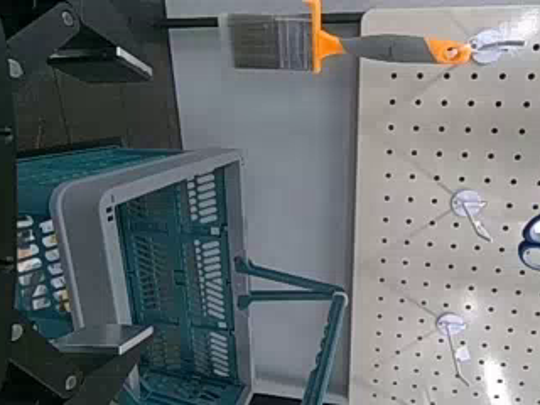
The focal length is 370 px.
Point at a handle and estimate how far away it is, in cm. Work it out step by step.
Location: (390, 48)
Edges: (343, 45), (469, 51)
Size in the image = sqrt((469 - 343)**2 + (51 - 45)**2) = 126 px
True size ~ 11.4 cm
Depth = focal length * true size / size in the image = 370 * 11.4 / 126 = 33.5 cm
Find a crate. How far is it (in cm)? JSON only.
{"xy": [147, 215], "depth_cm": 40.7}
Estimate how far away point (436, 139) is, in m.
0.43
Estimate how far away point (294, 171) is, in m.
0.51
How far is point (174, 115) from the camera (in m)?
0.51
